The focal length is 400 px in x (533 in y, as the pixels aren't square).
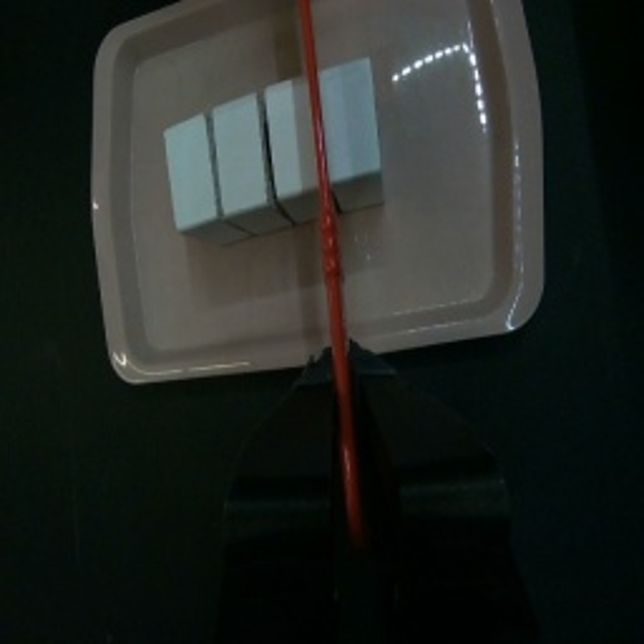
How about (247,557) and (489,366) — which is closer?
(247,557)

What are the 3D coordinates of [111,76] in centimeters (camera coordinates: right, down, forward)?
(-13.8, -12.2, 25.7)

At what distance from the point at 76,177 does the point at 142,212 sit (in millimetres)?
58

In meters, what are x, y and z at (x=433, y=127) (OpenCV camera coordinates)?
(0.061, -0.080, 0.215)

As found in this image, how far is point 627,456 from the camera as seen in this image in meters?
0.18

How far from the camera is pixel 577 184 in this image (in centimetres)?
19.6

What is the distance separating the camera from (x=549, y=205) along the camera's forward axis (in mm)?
198

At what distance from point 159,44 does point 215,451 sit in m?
0.20

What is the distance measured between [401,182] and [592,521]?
156mm

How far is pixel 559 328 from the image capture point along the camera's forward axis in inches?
7.59

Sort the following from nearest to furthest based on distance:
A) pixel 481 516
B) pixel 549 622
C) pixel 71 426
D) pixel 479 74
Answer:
pixel 481 516
pixel 549 622
pixel 479 74
pixel 71 426

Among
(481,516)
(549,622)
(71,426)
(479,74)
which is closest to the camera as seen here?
(481,516)

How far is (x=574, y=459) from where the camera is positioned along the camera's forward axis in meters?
0.19

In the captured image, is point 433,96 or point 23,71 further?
point 23,71

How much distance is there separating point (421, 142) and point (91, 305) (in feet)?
0.72

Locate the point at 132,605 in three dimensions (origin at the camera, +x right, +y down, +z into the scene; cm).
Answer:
(-11.3, 12.6, 23.3)

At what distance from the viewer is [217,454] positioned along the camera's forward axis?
8.98 inches

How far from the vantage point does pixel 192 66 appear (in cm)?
25.4

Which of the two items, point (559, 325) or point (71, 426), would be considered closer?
point (559, 325)

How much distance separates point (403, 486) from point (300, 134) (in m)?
0.15

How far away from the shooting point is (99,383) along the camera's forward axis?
0.25 metres

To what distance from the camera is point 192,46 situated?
0.836 ft

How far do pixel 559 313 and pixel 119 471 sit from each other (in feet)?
0.84
